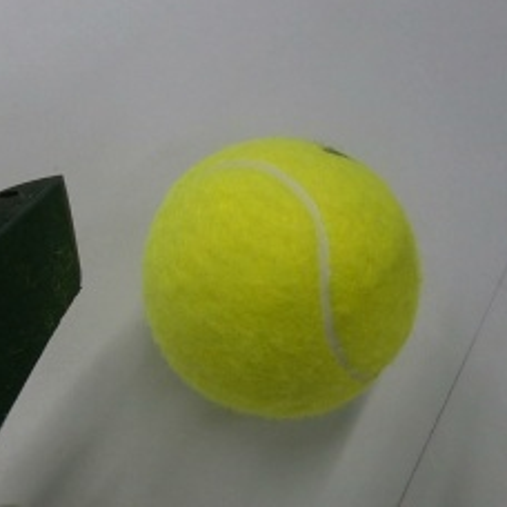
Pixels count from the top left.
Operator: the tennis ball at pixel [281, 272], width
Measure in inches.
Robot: 2.3 in or so.
